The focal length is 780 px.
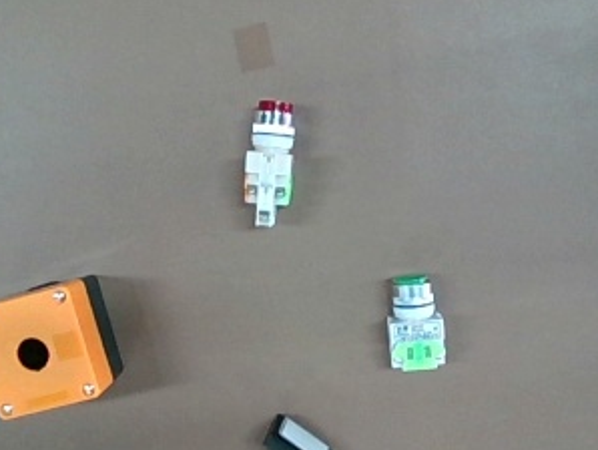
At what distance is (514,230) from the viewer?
1.794 feet

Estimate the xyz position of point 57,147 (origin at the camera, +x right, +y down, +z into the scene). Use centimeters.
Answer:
(-17.1, -5.4, 55.4)

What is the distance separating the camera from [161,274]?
0.559 m

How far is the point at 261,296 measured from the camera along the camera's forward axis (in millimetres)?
557

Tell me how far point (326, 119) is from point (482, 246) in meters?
0.141

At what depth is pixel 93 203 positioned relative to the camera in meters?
0.556

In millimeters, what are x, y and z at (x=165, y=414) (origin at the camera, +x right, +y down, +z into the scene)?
(-99, 140, 566)

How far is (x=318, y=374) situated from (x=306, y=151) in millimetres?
160

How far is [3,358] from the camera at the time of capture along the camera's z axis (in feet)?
1.647

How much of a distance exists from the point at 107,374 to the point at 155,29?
23.8 centimetres

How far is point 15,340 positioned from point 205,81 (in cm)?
21.6

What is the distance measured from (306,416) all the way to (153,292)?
0.143 meters

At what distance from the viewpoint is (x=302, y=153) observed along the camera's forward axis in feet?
1.799

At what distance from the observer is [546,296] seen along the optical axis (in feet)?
1.801

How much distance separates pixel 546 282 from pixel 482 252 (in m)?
0.051

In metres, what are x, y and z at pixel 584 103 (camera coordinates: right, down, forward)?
(0.196, -0.082, 0.539)

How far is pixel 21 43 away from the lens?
0.549m

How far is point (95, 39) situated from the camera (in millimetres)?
547
